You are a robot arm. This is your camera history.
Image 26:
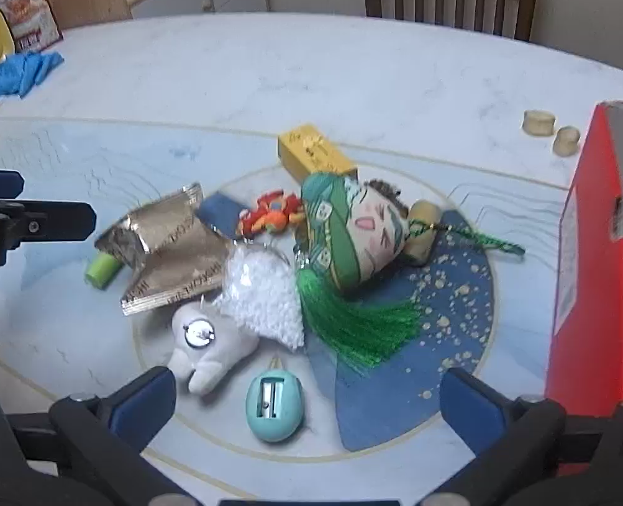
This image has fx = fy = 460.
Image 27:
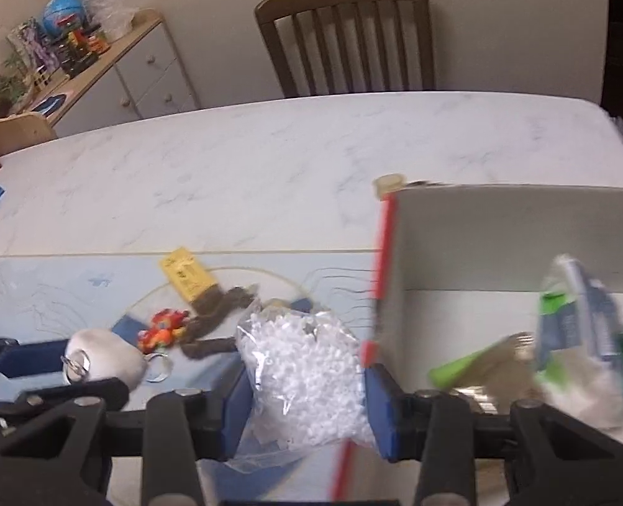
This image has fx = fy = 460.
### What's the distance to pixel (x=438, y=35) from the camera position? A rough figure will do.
about 46 inches

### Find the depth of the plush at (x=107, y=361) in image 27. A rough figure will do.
about 8 inches

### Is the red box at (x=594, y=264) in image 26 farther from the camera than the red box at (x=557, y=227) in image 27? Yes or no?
no

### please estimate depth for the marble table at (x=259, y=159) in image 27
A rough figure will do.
about 23 inches

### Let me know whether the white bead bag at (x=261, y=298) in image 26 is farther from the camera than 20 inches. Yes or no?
no

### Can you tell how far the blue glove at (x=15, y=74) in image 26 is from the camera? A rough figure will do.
about 24 inches

